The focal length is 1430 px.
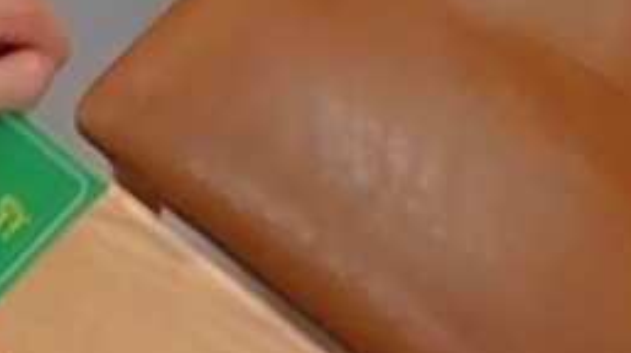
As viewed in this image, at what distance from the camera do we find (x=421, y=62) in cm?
89.8

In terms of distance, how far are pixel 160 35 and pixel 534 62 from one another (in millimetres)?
235

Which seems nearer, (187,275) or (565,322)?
(187,275)

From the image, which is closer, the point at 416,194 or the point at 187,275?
the point at 187,275

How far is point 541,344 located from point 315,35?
23.1 centimetres

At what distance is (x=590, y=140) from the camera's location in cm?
89.0

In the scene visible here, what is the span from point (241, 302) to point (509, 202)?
371mm

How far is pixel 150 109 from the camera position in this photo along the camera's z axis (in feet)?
2.911

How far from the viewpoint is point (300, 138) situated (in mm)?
878

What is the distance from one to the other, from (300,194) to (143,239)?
0.358 m

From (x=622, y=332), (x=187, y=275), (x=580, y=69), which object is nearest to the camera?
(x=187, y=275)

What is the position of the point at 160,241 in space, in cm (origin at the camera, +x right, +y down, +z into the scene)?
(-5.7, 2.4, 52.4)

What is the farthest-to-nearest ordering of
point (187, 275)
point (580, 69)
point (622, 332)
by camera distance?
point (580, 69)
point (622, 332)
point (187, 275)

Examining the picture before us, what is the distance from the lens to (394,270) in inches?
34.14

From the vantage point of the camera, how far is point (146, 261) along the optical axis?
51.9 cm

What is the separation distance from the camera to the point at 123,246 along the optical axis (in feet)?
1.706

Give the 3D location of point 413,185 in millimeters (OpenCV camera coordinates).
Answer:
(58, 5, 868)

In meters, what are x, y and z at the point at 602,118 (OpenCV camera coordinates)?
(0.175, -0.036, 0.901)

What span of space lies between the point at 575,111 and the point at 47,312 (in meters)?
0.478

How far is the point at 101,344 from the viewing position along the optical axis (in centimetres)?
50.6

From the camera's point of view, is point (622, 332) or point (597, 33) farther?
point (597, 33)

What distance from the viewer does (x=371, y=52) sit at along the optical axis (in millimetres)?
895

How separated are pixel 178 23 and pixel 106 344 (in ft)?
1.378
